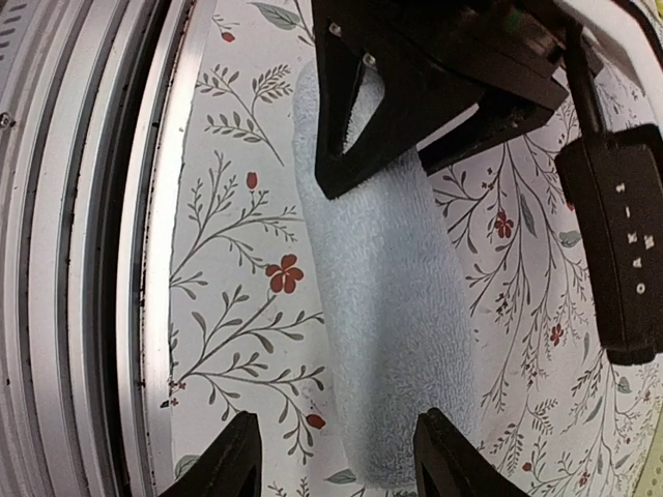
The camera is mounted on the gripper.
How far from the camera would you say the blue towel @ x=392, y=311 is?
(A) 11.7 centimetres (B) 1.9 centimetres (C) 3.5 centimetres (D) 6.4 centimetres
A
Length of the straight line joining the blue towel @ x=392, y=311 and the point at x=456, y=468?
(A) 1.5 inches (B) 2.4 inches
B
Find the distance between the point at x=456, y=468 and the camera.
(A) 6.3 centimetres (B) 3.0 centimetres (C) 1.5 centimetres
A
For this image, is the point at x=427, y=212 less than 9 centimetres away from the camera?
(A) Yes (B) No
B
